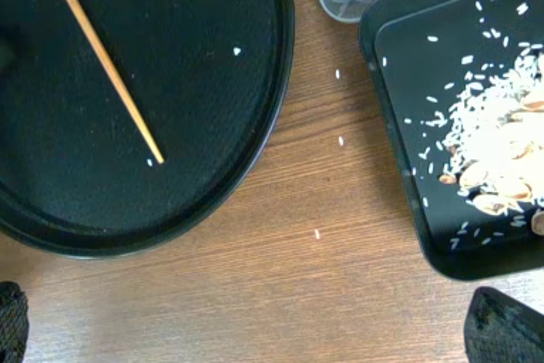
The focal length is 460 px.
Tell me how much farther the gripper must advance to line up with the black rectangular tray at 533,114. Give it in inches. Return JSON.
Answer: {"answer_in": 8.6}
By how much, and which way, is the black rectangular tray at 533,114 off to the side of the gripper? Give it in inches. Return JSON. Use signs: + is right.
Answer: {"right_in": 7.7}
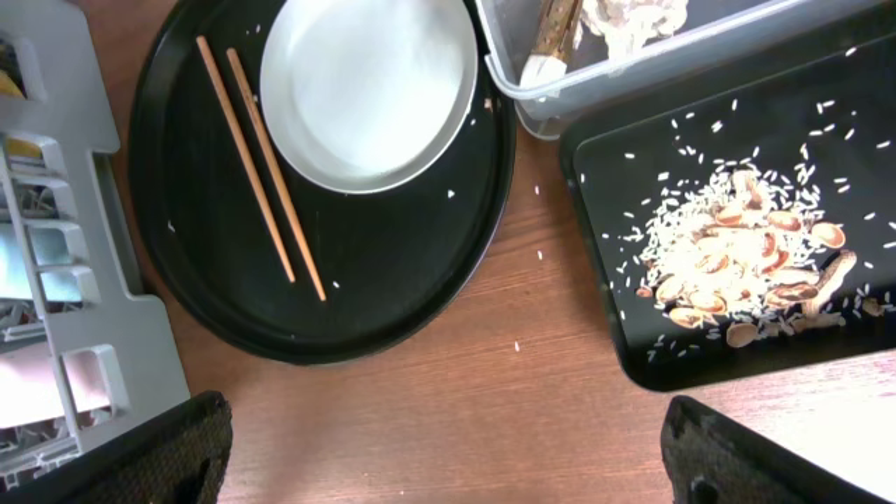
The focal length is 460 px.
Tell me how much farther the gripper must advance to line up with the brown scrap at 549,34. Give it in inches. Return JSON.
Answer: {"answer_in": 10.7}
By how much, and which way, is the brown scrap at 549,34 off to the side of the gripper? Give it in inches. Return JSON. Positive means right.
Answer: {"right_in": 2.8}
